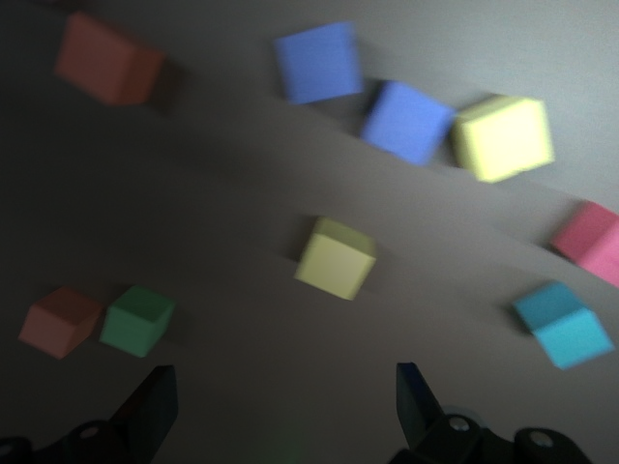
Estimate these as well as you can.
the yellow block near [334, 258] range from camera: 40.0 cm
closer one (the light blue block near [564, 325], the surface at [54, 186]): the light blue block near [564, 325]
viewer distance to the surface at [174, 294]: 51.5 cm
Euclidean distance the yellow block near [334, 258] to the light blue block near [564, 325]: 25.6 cm
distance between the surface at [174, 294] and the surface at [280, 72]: 32.2 cm
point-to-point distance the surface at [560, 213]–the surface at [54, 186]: 61.2 cm
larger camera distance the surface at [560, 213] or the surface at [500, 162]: the surface at [560, 213]
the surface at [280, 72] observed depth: 39.5 cm
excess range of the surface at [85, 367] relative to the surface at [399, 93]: 25.3 cm
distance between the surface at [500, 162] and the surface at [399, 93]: 11.2 cm
